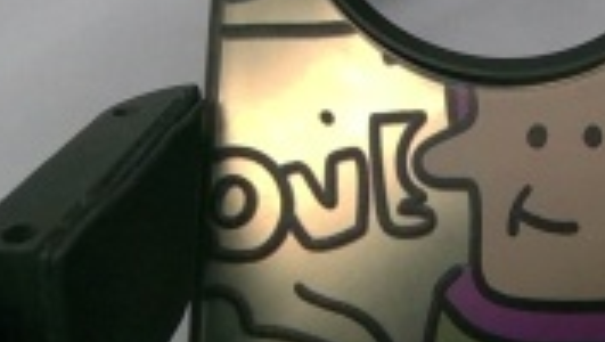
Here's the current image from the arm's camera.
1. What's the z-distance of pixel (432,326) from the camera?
Estimated at 3.1 inches.
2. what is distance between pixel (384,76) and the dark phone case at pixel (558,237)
1.0 inches or so.
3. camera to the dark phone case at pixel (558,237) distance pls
It's about 3.1 inches away.
